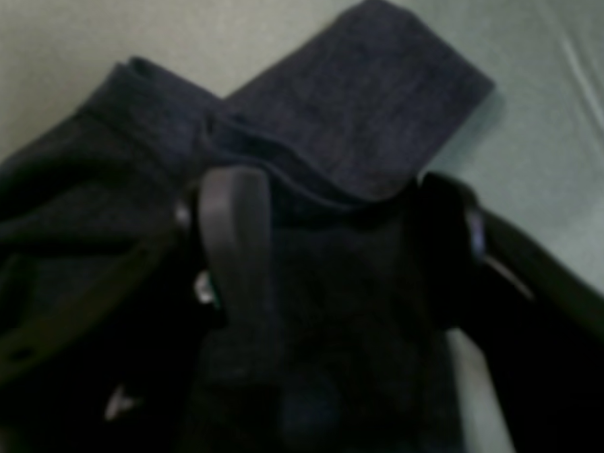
Which has more distance from the camera: the spot at (x=349, y=199) or the spot at (x=144, y=17)?
=> The spot at (x=144, y=17)
i need the depth for the spot at (x=505, y=65)
=> ~0.112 m
Estimate the camera's range to the spot at (x=97, y=52).
=> ~0.152 m
